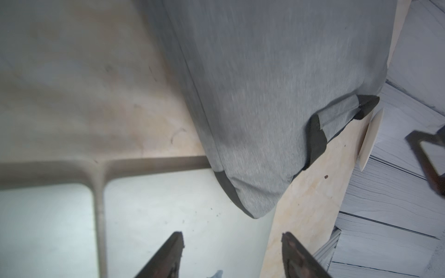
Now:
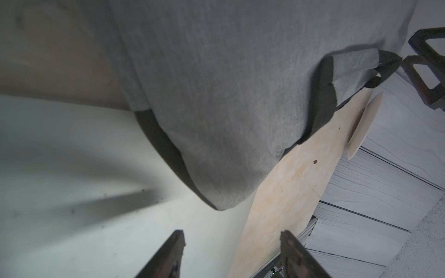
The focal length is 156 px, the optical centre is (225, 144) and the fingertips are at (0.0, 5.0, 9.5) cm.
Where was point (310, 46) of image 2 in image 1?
[300, 115]
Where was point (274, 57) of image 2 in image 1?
[279, 129]
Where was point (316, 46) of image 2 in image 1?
[304, 113]
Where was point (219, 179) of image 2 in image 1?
[255, 200]
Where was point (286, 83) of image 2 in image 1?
[288, 138]
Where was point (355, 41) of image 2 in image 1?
[335, 96]
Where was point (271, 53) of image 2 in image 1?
[277, 128]
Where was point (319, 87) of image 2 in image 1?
[310, 135]
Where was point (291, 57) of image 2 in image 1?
[289, 124]
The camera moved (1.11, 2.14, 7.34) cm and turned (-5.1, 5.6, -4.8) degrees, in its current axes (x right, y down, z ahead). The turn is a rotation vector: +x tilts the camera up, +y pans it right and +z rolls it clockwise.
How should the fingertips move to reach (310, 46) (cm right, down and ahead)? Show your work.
Same point in image 1: (300, 115)
Lens distortion: small
With the camera's turn undone = (300, 115) rotated by (5.1, -5.6, 4.8) degrees = (286, 108)
Shift in y = 108 − 46 = 62 px
Pixels from centre = 108 − 144 = -36 px
Depth = (focal length × move down − pixels from centre × move ahead) ÷ shift = (156 × 2.14 − (-36) × 7.34) ÷ 62 = (333.84 − (-264.24)) ÷ 62 = 598.08 ÷ 62 = 9.6 cm
Right of the camera ≈ 5.3 cm
Down from the camera ≈ -5.7 cm
Offset = (right, down, depth) − fingertips = (5.3, -5.7, 9.6) − (0.0, 5.0, 9.5) = (5.3, -10.7, 0.1) cm
Between the fingers? no
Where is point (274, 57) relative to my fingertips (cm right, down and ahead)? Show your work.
Same point in image 1: (279, 129)
Lens distortion: small
With the camera's turn undone = (279, 129) rotated by (5.1, -5.6, 4.8) degrees = (265, 119)
Shift in y = 119 − 57 = 62 px
Pixels from centre = 119 − 144 = -25 px
Depth = (focal length × move down − pixels from centre × move ahead) ÷ shift = (156 × 2.14 − (-25) × 7.34) ÷ 62 = (333.84 − (-183.5)) ÷ 62 = 517.34 ÷ 62 = 8.3 cm
Right of the camera ≈ 2.6 cm
Down from the camera ≈ -4.4 cm
Offset = (right, down, depth) − fingertips = (2.6, -4.4, 8.3) − (0.0, 5.0, 9.5) = (2.6, -9.4, -1.2) cm
Between the fingers? no
